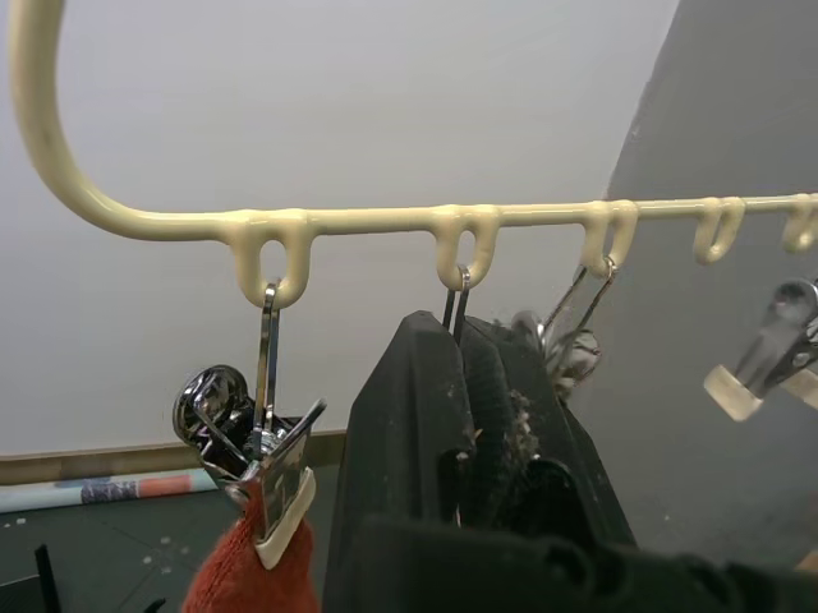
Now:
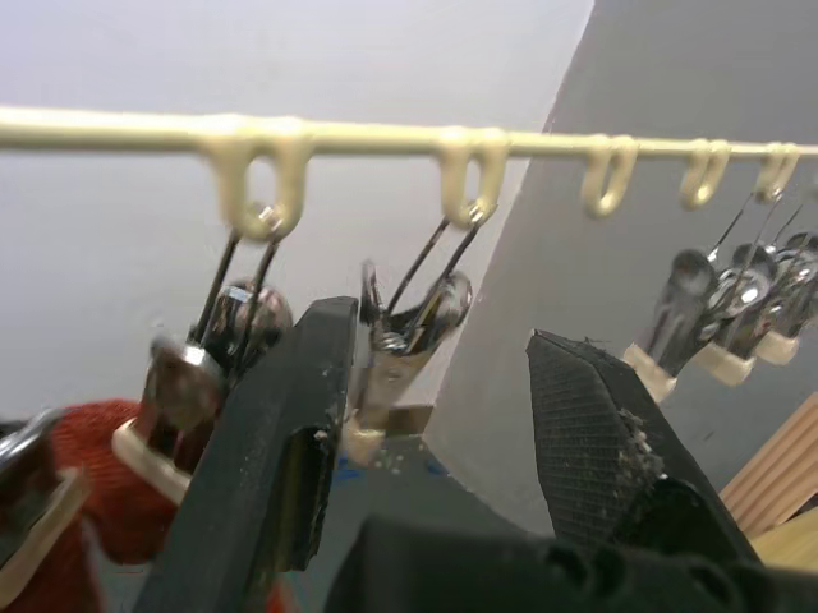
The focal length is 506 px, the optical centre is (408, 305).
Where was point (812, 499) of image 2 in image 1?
out of view
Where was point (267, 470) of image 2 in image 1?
on the gripper
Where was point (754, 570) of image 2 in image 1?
on the gripper
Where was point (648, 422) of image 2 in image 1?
on the gripper
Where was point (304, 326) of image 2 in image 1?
on the gripper
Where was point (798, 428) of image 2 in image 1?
out of view
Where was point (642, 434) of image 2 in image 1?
on the gripper
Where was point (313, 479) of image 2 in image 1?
on the gripper
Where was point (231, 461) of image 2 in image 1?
on the gripper
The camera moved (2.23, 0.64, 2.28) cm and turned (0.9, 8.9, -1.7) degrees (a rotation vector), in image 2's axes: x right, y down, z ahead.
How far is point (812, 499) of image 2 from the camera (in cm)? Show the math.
Match in image 1: out of view, so can't triangulate
Estimated depth: about 37.9 cm
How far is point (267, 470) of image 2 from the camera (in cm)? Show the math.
Match in image 1: it moves with the camera, so can't triangulate
Estimated depth: about 6.1 cm
